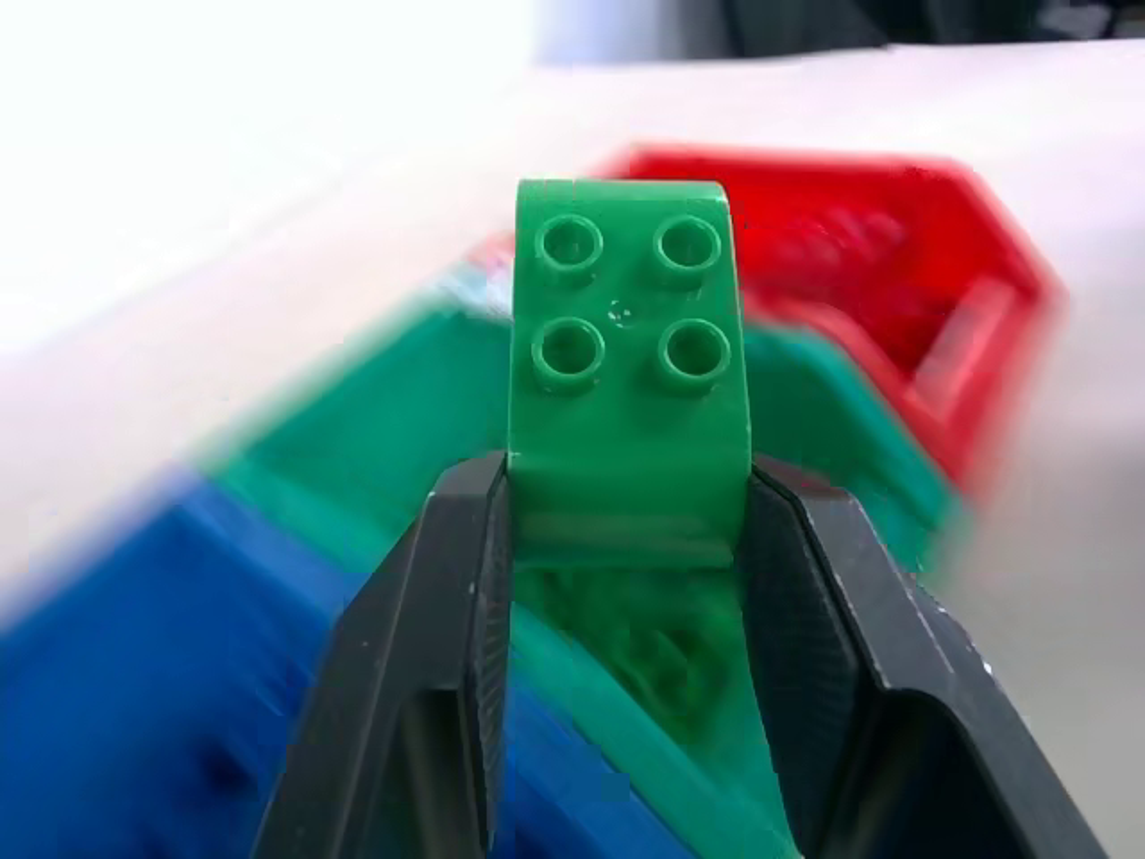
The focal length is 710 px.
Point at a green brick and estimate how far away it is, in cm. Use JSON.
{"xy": [630, 428], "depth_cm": 9.0}
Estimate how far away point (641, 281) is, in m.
0.095
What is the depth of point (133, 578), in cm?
16.9
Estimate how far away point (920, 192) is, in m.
0.263
